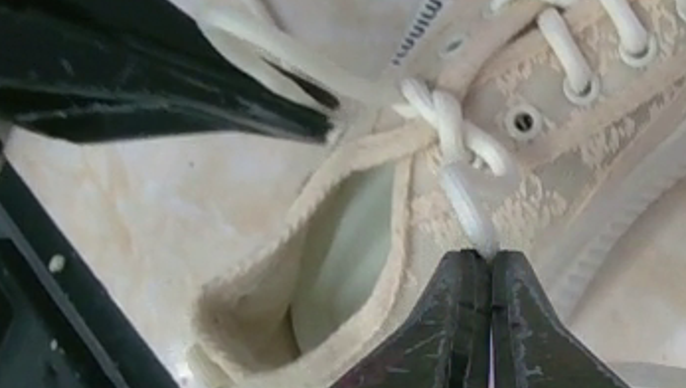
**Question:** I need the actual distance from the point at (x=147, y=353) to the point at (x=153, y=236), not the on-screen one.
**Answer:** approximately 52 mm

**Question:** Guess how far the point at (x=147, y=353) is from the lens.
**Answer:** approximately 402 mm

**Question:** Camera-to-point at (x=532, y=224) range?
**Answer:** approximately 198 mm

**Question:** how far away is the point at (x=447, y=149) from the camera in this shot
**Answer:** approximately 194 mm

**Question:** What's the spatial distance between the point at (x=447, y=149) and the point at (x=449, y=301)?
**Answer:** approximately 85 mm

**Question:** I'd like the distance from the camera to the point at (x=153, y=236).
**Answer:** approximately 398 mm

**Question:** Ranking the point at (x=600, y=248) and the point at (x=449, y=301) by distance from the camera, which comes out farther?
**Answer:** the point at (x=600, y=248)

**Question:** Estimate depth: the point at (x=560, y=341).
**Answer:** approximately 98 mm

